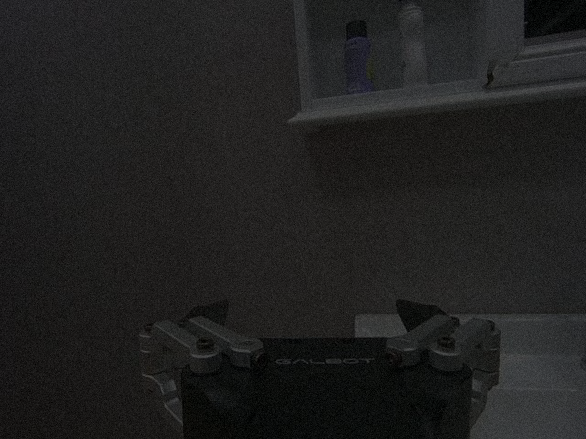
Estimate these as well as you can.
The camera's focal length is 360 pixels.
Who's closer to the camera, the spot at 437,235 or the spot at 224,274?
the spot at 437,235
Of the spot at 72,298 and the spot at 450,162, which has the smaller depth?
the spot at 450,162
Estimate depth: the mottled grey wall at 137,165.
approximately 77.2 centimeters
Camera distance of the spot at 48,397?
approximately 92.1 centimeters
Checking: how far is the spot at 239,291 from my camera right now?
approximately 77.2 centimeters
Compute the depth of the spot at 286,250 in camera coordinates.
approximately 73.4 centimeters
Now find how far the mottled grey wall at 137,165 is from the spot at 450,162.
approximately 63.1 centimeters
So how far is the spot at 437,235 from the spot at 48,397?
approximately 103.4 centimeters
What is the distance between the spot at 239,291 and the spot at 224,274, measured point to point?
approximately 4.7 centimeters
